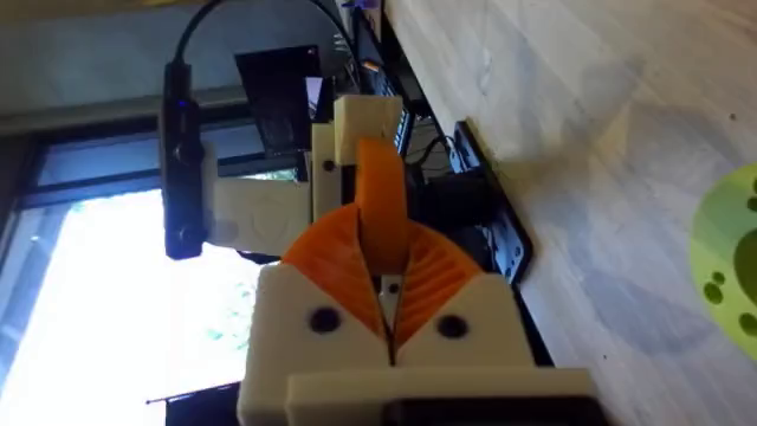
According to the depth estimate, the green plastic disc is 19 cm from the camera.
